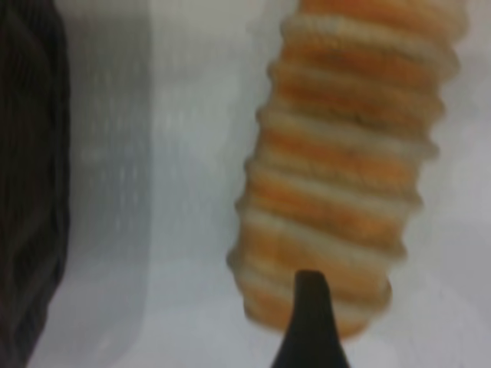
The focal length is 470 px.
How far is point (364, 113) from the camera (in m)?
0.150
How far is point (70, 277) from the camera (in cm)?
21.0
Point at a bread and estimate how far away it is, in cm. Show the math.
Location: (330, 199)
Edge pixels: (258, 138), (417, 177)
Size in the image = sqrt((417 - 258)^2 + (177 - 138)^2) = 164 px
Physical size ≈ 5.6 cm
Depth = focal length * physical size / size in the image = 470 * 5.6 / 164 = 16.0 cm
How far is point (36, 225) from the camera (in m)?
0.159
